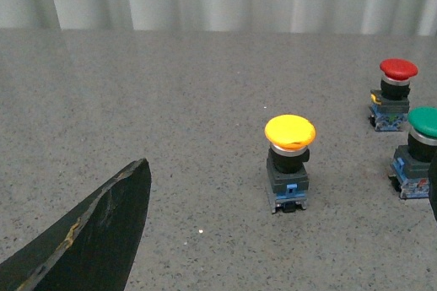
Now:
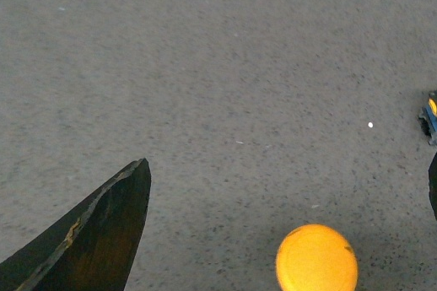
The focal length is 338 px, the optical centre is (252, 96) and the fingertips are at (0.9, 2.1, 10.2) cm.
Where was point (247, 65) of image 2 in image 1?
[246, 87]
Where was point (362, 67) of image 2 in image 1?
[328, 92]
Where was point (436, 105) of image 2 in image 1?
[375, 95]
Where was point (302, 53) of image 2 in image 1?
[286, 84]
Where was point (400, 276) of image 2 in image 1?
[352, 194]
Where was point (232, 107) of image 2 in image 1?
[233, 107]
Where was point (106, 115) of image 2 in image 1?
[138, 106]
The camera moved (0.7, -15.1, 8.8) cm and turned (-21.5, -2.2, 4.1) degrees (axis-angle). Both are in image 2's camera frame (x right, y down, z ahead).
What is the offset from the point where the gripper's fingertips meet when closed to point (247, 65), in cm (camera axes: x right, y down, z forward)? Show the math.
In image 1: (246, 87)
Lens distortion: small
Corrected for the turn = (246, 87) rotated by (21.5, 2.2, -4.1) degrees = (254, -48)
Parallax in y = -48 − 65 = -113 px
Pixels from centre = -48 − 96 = -144 px
Depth = (focal length × move down − pixels from centre × move ahead) / parallax = (338 × (-15.1) − (-144) × 8.8) / (-113) = (-5103.8 − (-1267.2)) / (-113) = -3836.6 / (-113) = 34.0 cm
Right of the camera = (x − centre x) × depth / focal length = (247 − 252) × 34.0 / 338 = -0.5 cm
Down from the camera = (y − centre y) × depth / focal length = (65 − 96) × 34.0 / 338 = -3.1 cm
Offset = (right, down, depth) − fingertips = (-0.5, -3.1, 34.0) − (0.9, 2.1, 10.2) = (-1.4, -5.2, 23.8) cm
Between the fingers? no
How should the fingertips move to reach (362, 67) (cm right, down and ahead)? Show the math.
In image 1: (328, 92)
Lens distortion: small
Corrected for the turn = (328, 92) rotated by (21.5, 2.2, -4.1) degrees = (343, -49)
Parallax in y = -49 − 67 = -116 px
Pixels from centre = -49 − 96 = -145 px
Depth = (focal length × move down − pixels from centre × move ahead) / parallax = (338 × (-15.1) − (-145) × 8.8) / (-116) = (-5103.8 − (-1276)) / (-116) = -3827.8 / (-116) = 33.0 cm
Right of the camera = (x − centre x) × depth / focal length = (362 − 252) × 33.0 / 338 = 10.7 cm
Down from the camera = (y − centre y) × depth / focal length = (67 − 96) × 33.0 / 338 = -2.8 cm
Offset = (right, down, depth) − fingertips = (10.7, -2.8, 33.0) − (0.9, 2.1, 10.2) = (9.8, -4.9, 22.8) cm
Between the fingers? no
